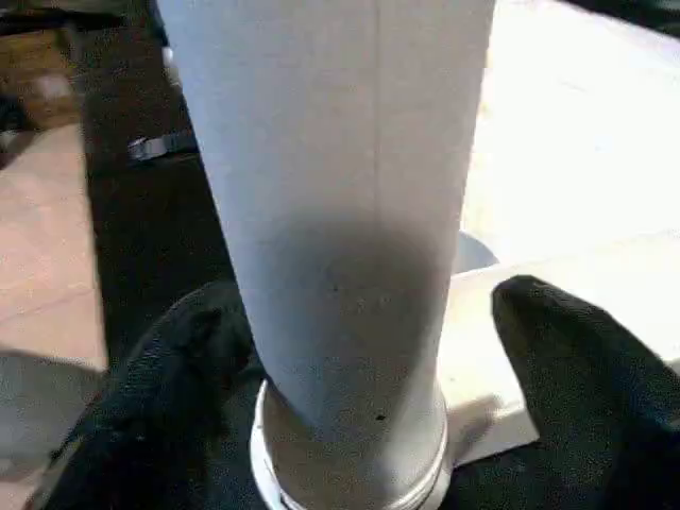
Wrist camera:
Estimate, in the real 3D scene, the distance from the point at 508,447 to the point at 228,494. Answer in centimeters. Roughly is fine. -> about 10 centimeters
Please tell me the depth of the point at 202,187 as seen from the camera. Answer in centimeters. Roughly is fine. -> about 28 centimeters
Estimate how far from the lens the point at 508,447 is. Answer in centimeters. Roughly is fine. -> about 16 centimeters
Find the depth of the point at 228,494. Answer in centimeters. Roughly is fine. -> about 14 centimeters
